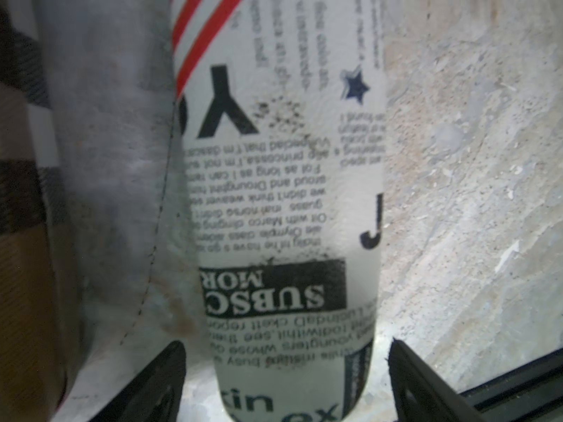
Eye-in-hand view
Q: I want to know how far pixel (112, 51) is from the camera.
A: 81 millimeters
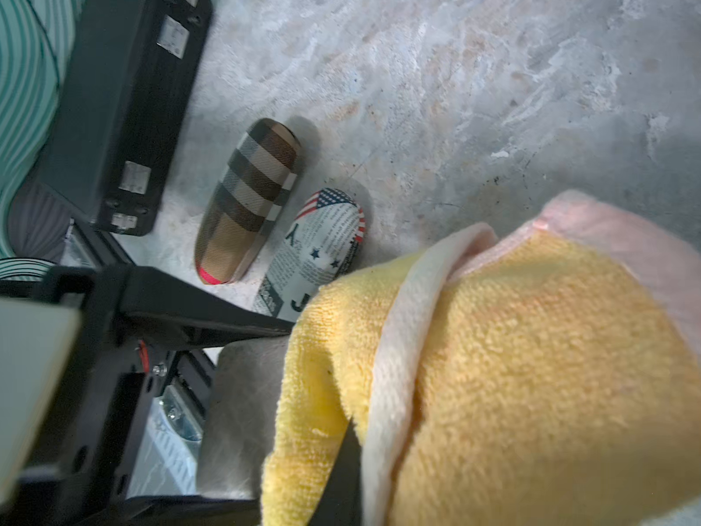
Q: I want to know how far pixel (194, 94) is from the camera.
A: 414 millimeters
